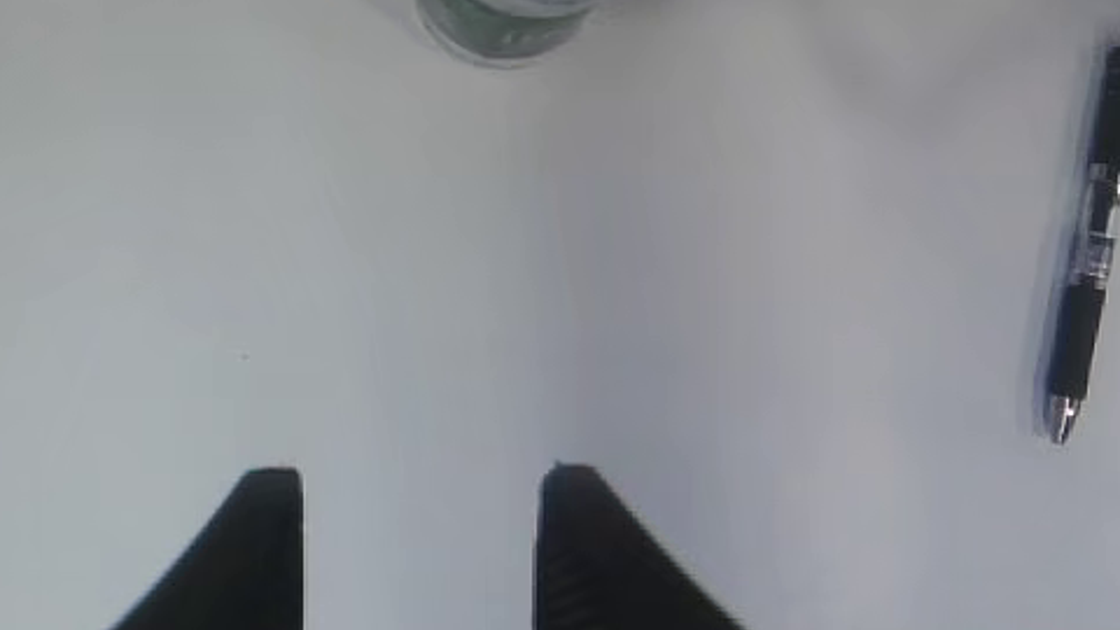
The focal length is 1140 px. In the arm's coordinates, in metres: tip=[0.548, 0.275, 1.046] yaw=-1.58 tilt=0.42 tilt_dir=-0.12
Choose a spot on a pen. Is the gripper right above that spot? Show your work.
Pen: pixel (1095, 253)
Where the gripper would land: (370, 395)
Gap right in the image ≈ 0.250 m
Gap up in the image ≈ 0.051 m
Image right, in the arm's axes = (cos(yaw), sin(yaw)) = (cos(-1.58), sin(-1.58)) = (-0.009, -1.000)
Image up, in the arm's axes = (-sin(yaw), cos(yaw)) = (1.000, -0.009)
Move = gap right × image right + gap up × image up = 0.250 × (-0.009, -1.000) + 0.051 × (1.000, -0.009) = (0.049, -0.250) m
Goal = tip + move = (0.548, 0.275) + (0.049, -0.250) = (0.597, 0.025) m
Length of the move = √(0.049² + (-0.250)²) = 0.255 m
Lined up (within 0.02 m)? 0.255 ≥ 0.02, so no
